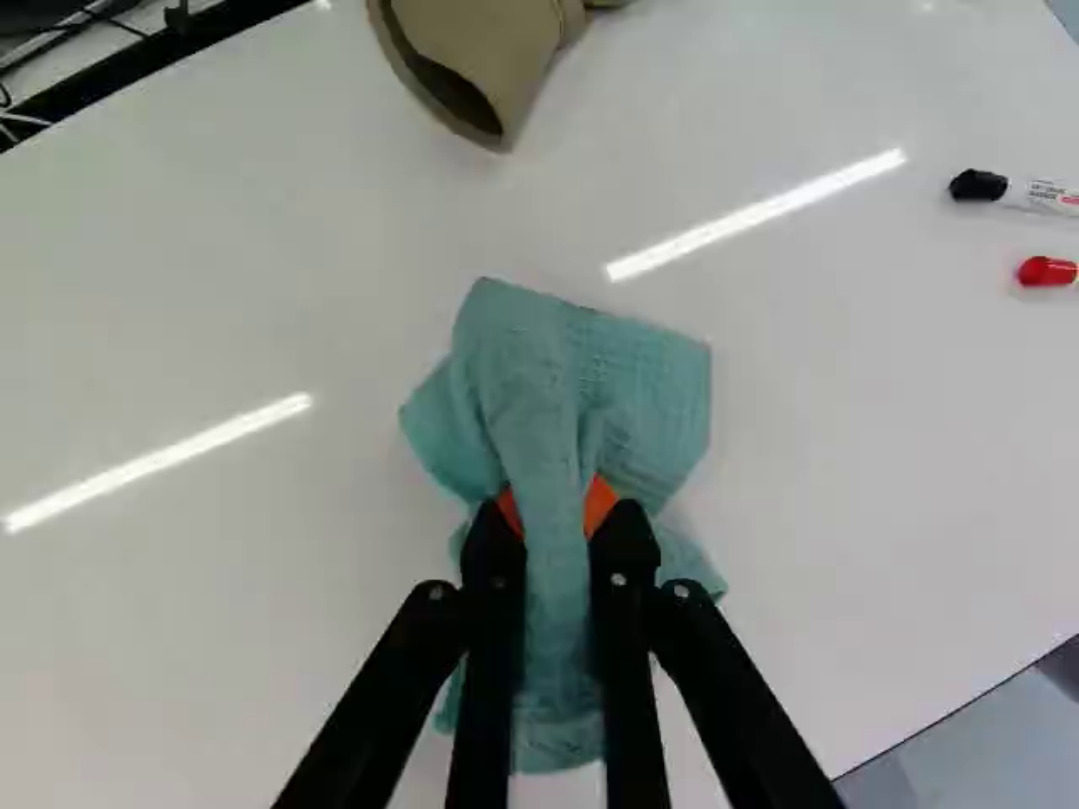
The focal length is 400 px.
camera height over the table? 0.239 m
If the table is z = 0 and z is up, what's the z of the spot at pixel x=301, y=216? 0.000 m
